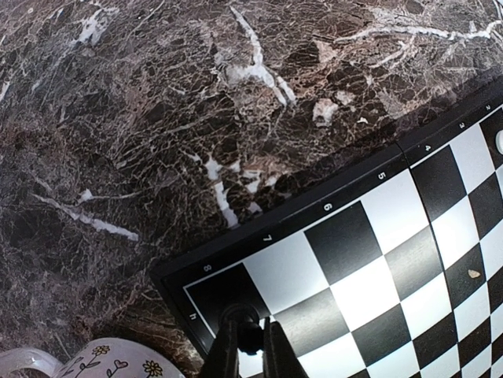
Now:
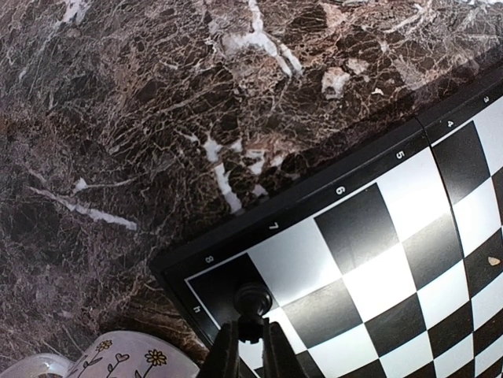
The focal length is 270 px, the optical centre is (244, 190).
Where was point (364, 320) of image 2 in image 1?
[351, 329]
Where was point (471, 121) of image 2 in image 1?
[448, 145]
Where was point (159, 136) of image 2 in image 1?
[165, 154]
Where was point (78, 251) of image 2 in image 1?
[78, 259]
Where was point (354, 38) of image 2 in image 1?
[343, 72]
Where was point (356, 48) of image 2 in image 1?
[344, 81]
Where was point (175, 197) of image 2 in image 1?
[177, 211]
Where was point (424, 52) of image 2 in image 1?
[406, 84]
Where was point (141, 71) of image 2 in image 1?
[150, 93]
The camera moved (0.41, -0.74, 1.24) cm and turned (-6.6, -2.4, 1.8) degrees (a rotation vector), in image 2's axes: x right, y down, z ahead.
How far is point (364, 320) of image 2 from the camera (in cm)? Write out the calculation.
Match in image 1: (351, 329)
Lens distortion: too large to triangulate
Depth by eye ≈ 11.5 cm
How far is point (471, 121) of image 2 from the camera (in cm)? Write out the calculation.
Match in image 1: (448, 145)
Lens distortion: too large to triangulate
Depth by eye ≈ 9.6 cm
